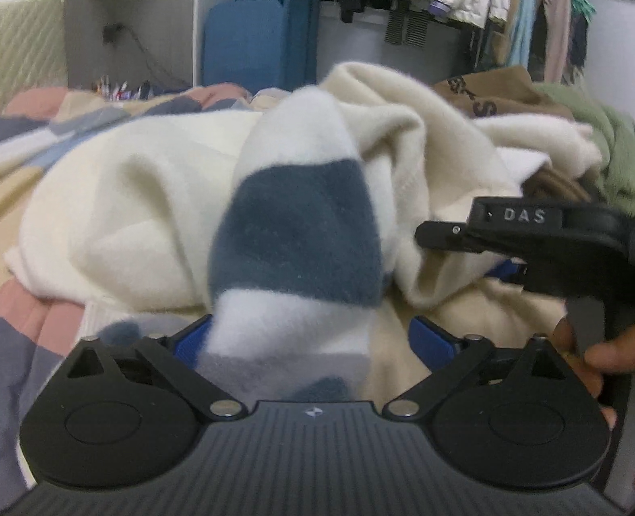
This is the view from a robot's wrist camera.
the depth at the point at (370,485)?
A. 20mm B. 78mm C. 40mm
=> C.
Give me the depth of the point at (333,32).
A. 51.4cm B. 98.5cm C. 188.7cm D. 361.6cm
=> C.
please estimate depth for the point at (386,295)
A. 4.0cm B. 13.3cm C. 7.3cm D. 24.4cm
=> D.
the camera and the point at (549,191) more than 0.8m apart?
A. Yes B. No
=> B.
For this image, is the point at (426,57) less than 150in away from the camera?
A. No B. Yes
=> B.
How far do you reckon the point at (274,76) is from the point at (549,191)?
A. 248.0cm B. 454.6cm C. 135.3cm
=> C.
